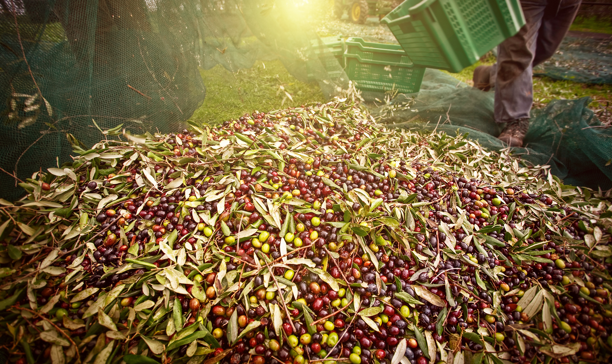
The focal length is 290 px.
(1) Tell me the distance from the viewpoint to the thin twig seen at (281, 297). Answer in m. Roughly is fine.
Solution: 0.43
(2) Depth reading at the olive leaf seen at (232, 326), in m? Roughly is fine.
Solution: 0.42
